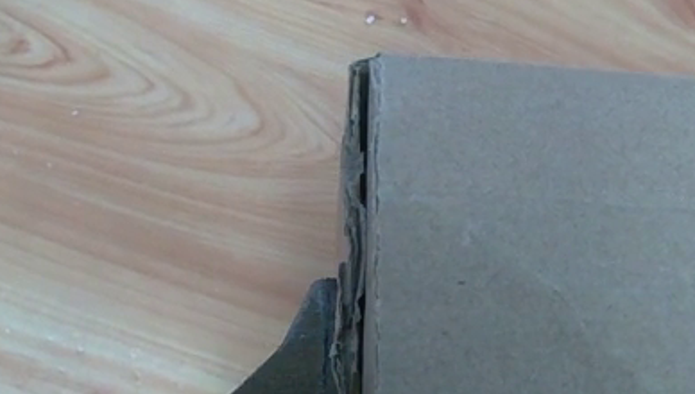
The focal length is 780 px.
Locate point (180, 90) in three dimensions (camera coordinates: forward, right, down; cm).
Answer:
(33.2, -7.1, -4.5)

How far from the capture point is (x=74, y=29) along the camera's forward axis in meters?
0.33

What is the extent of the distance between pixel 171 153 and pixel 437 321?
0.843 ft

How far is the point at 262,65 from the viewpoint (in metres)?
0.34

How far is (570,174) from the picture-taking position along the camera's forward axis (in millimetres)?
92

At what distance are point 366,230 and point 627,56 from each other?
13.51 inches

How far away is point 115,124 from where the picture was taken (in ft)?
1.05

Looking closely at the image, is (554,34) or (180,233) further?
(554,34)

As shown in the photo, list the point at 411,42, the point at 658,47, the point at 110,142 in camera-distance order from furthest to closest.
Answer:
the point at 658,47 > the point at 411,42 > the point at 110,142

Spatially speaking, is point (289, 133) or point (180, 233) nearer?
point (180, 233)

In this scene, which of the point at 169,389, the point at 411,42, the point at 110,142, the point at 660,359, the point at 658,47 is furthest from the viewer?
the point at 658,47

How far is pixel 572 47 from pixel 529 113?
31.0cm

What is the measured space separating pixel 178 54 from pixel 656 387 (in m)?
0.29

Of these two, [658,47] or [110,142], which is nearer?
[110,142]

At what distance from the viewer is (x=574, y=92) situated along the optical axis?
9.8 cm

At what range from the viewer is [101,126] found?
0.32 m

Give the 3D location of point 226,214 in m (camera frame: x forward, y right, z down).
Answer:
(0.320, -0.049, 0.007)

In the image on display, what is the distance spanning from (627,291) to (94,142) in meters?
0.27

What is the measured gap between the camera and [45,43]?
0.32 m

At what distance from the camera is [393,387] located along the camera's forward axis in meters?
0.08

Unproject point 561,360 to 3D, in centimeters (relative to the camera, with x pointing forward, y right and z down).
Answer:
(8.0, 2.2, 1.7)

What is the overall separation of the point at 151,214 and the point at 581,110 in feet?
0.80

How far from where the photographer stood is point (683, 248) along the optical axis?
8.8cm
